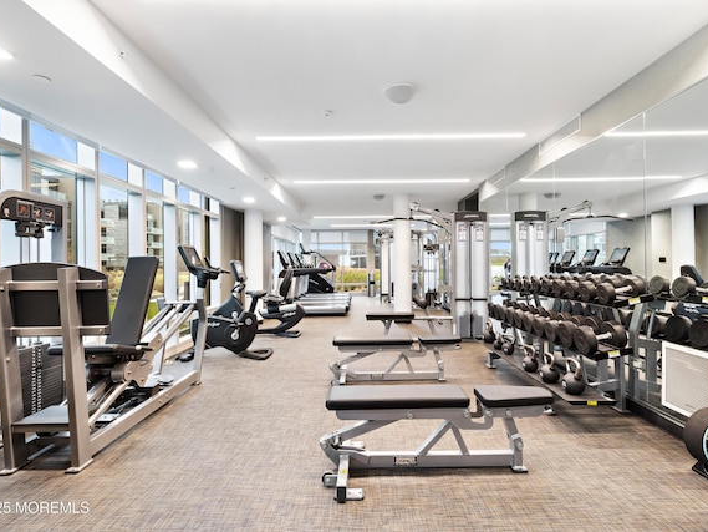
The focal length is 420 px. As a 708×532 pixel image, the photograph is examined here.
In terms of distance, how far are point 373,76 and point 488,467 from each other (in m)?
3.04

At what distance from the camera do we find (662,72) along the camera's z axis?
319 cm

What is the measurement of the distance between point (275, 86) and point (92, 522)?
3343 millimetres

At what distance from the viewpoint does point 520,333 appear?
516cm

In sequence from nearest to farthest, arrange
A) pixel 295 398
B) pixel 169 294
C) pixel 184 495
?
pixel 184 495
pixel 295 398
pixel 169 294

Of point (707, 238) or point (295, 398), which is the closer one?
point (707, 238)

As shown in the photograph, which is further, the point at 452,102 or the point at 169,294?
the point at 169,294

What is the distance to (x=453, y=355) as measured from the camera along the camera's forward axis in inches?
208

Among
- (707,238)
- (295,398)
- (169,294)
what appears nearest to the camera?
(707,238)

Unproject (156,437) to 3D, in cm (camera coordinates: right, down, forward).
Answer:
(-131, 114, 284)

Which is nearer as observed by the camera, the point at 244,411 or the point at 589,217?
the point at 244,411

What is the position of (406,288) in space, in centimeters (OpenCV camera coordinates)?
(110, 47, 889)

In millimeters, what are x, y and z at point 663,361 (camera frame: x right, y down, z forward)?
(2062, 638, 2775)

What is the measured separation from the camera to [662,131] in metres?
3.08

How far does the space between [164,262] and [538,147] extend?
18.6ft

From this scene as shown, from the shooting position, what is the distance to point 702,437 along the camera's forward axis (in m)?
2.06

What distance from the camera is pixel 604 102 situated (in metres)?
3.96

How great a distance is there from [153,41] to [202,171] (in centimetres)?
272

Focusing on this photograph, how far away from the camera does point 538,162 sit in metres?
5.46

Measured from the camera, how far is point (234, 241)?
30.2 feet

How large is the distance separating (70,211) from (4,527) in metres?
3.31

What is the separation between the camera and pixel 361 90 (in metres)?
3.84

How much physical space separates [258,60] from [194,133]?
46.6 inches
